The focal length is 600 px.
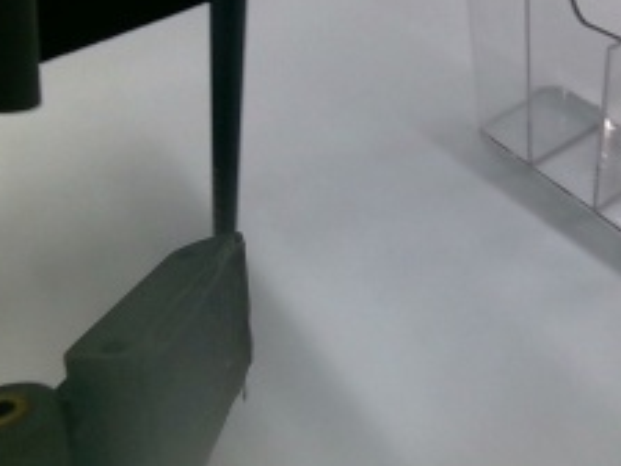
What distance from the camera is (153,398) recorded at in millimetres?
69

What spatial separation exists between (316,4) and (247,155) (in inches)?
6.97

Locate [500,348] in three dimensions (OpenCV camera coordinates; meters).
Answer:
(0.070, 0.043, 0.212)

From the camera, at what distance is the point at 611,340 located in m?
0.201

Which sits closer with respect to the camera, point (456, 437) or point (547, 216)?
point (456, 437)

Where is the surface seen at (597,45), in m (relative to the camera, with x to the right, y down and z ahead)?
(0.097, -0.064, 0.191)

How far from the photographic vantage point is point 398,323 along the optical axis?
9.16 inches

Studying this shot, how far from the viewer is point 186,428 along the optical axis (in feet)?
0.254

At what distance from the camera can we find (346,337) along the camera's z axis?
0.771ft

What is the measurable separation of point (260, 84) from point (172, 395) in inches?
13.15

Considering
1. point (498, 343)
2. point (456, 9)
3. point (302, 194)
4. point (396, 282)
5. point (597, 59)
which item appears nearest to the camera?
point (597, 59)

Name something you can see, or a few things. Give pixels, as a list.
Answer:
- dark handle (230,67)

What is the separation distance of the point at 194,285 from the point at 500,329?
162 millimetres

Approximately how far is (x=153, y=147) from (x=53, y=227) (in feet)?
0.228

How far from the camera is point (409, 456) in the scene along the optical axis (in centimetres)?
19.5

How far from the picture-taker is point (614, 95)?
0.638ft

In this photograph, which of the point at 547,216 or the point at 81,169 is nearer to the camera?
the point at 547,216

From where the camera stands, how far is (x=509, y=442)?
0.188 m
